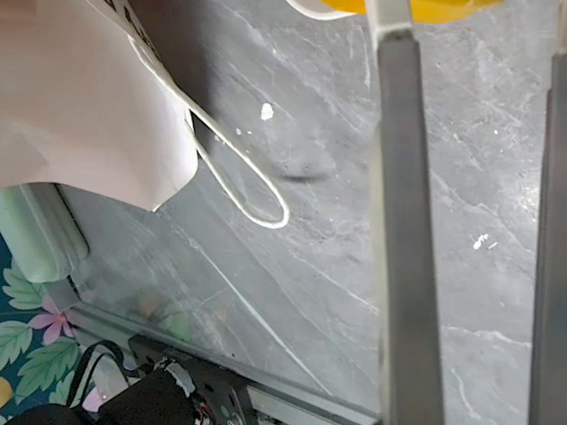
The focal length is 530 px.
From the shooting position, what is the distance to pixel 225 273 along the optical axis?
446 mm

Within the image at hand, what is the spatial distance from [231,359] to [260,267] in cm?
12.8

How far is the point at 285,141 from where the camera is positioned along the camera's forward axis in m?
0.319

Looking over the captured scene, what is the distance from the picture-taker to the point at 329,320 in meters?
0.358

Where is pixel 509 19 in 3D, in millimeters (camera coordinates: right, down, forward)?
(79, -65, 174)

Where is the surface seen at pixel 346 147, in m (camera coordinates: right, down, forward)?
(0.033, -0.031, 0.278)

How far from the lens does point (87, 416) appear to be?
54.2 centimetres

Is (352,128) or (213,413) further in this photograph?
(213,413)

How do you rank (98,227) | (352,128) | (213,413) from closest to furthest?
(352,128) < (213,413) < (98,227)

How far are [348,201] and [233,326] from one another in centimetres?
21.1

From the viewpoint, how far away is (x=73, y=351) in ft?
2.823

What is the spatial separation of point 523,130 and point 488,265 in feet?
0.225

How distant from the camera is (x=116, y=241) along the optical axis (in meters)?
0.600

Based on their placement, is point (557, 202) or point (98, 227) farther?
point (98, 227)

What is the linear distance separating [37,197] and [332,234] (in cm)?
42.0

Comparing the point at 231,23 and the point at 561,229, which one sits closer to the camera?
the point at 561,229

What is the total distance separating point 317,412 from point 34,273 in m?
0.372

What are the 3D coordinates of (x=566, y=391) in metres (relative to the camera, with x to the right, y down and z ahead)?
(0.042, 0.026, 0.074)

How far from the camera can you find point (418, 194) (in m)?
0.084

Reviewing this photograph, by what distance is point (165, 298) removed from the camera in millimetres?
562

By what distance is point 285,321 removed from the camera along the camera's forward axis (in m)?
0.405

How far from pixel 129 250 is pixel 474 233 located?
1.355ft

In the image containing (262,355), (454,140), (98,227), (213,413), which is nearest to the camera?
(454,140)
